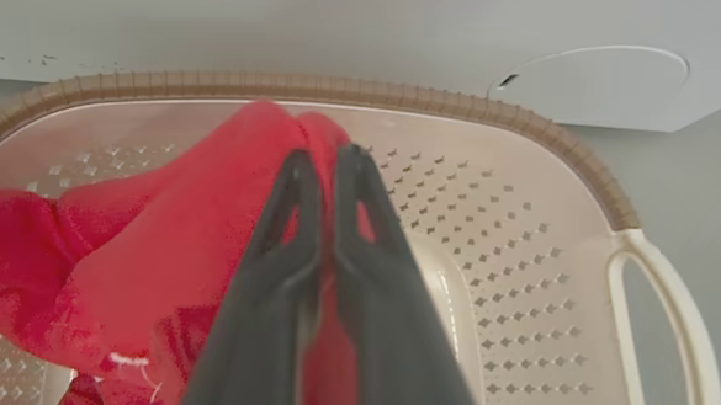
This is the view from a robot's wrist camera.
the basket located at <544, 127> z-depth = 11.2 in
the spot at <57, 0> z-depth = 11.3 in
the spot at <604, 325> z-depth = 11.9 in
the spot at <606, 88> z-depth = 14.6 in
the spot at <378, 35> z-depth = 12.3 in
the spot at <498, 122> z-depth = 11.4 in
